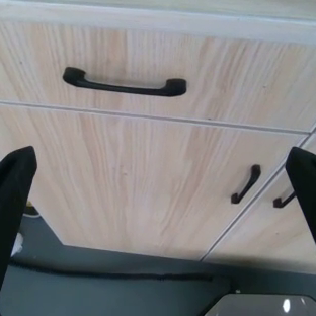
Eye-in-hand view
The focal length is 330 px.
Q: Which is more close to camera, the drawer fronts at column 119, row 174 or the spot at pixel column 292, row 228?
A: The drawer fronts at column 119, row 174
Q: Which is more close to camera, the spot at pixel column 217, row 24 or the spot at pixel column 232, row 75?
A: The spot at pixel column 217, row 24
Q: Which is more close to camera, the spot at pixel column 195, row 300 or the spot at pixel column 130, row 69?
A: The spot at pixel column 130, row 69
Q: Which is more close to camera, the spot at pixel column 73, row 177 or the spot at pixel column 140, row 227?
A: The spot at pixel column 73, row 177
